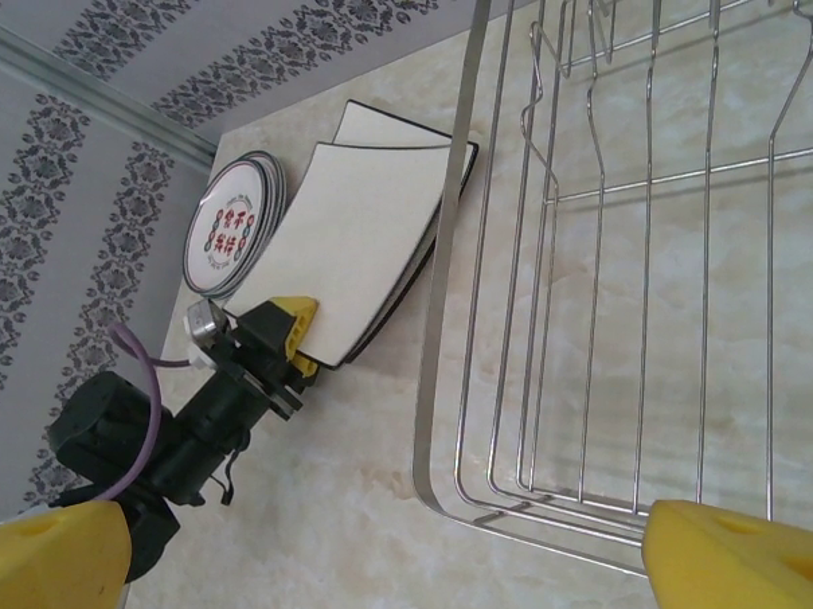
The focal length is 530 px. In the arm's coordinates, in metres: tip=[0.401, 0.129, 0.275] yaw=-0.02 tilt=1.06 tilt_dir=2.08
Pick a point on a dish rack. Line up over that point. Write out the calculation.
Dish rack: pixel (629, 370)
Where the gripper would land: (725, 540)
Offset right in the image ≈ -0.029 m
Offset up in the image ≈ 0.099 m
Image right, in the arm's axes = (cos(yaw), sin(yaw)) = (cos(-0.02), sin(-0.02)) = (1.000, -0.020)
Image up, in the arm's axes = (-sin(yaw), cos(yaw)) = (0.020, 1.000)
Move = offset right * image right + offset up * image up = -0.029 * (1.000, -0.020) + 0.099 * (0.020, 1.000) = (-0.027, 0.100) m
New position = tip + move = (0.401, 0.129) + (-0.027, 0.100) = (0.374, 0.229) m
Length of the move = sqrt((-0.027)^2 + 0.100^2) = 0.104 m
Lined up before the move (within 0.02 m)? 0.104 >= 0.02, so no
